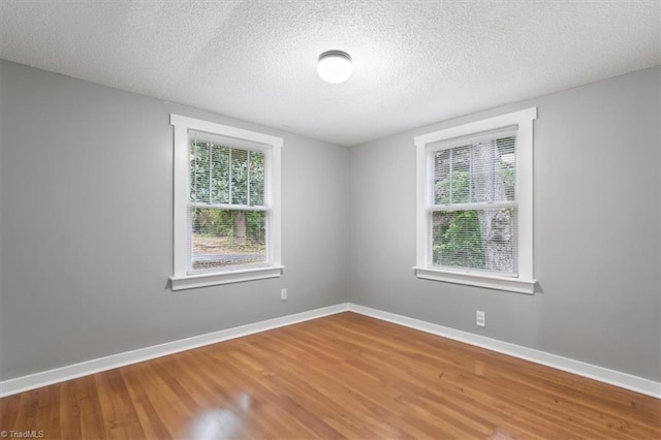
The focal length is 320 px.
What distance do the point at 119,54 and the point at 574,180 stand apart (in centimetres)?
377

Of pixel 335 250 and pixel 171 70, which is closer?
pixel 171 70

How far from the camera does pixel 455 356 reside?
308 cm

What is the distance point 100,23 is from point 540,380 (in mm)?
4007

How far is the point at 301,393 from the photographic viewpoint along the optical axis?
240 cm

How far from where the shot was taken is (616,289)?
2592 mm

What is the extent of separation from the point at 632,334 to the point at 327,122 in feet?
11.1

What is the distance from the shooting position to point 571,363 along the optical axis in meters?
2.78

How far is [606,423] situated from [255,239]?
11.3ft

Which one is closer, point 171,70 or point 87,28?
point 87,28

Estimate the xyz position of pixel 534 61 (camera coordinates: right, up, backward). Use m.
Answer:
(1.52, 1.18, -2.41)

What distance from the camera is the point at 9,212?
95.1 inches

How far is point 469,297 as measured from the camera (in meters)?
3.48

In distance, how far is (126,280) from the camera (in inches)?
116

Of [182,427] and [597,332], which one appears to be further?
[597,332]

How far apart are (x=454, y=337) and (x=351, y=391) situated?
1677mm

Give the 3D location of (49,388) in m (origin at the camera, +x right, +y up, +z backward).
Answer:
(-2.13, -1.28, -2.45)

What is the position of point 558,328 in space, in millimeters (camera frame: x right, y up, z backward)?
(2016, -964, -2873)

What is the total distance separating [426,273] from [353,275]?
1.24 meters

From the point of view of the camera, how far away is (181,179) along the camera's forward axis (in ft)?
10.7

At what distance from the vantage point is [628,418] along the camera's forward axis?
2.07m

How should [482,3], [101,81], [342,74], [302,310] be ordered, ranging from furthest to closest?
[302,310] > [101,81] > [342,74] > [482,3]

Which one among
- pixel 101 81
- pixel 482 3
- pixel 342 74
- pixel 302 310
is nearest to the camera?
pixel 482 3
